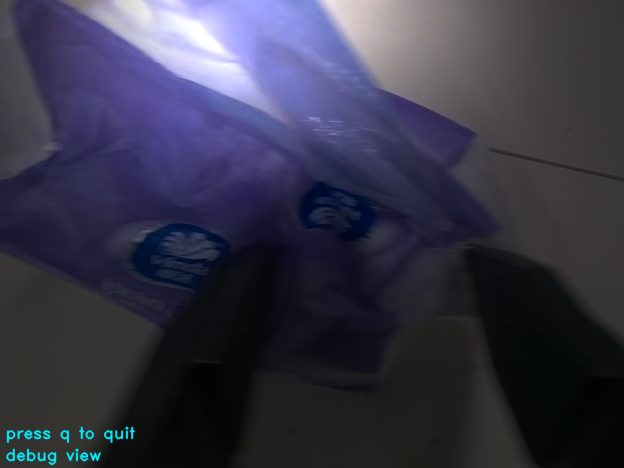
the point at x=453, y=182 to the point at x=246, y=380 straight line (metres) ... 0.076
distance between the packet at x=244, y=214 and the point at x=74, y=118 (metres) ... 0.046
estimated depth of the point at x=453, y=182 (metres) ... 0.108
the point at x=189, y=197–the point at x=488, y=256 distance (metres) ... 0.070
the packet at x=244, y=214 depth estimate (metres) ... 0.093
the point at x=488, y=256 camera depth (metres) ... 0.088
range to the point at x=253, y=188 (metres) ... 0.094
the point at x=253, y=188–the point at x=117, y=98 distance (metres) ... 0.039
